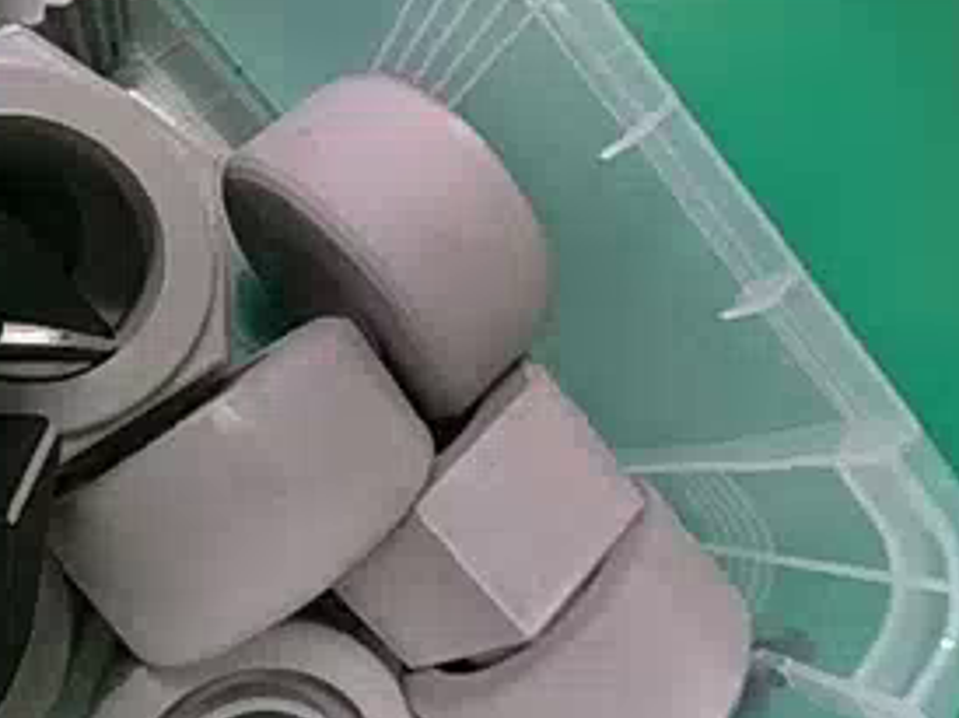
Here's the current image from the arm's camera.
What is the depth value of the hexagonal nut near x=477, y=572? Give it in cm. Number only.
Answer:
19
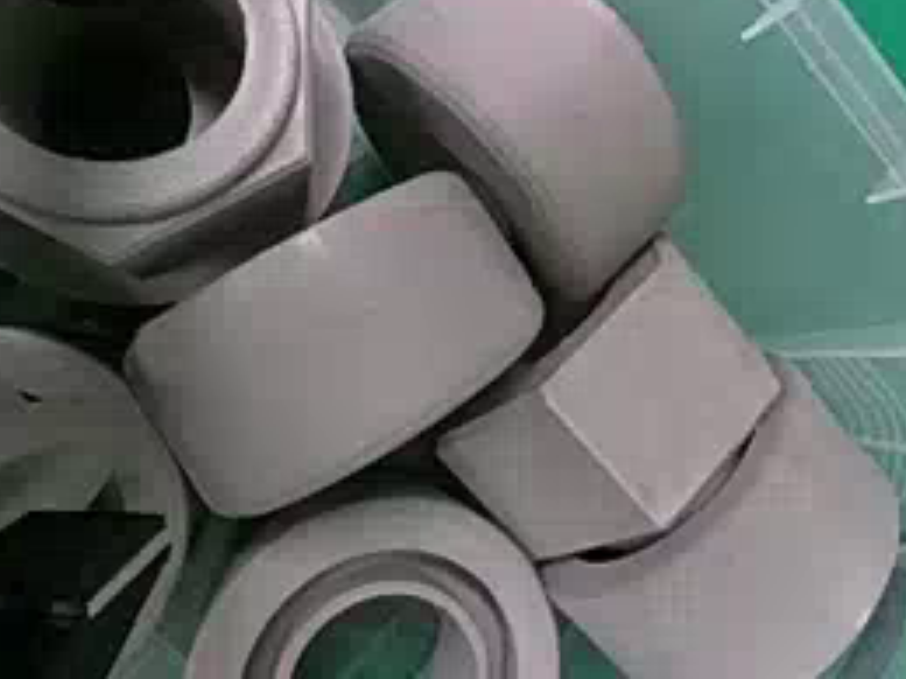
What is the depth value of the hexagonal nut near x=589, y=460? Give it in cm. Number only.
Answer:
19
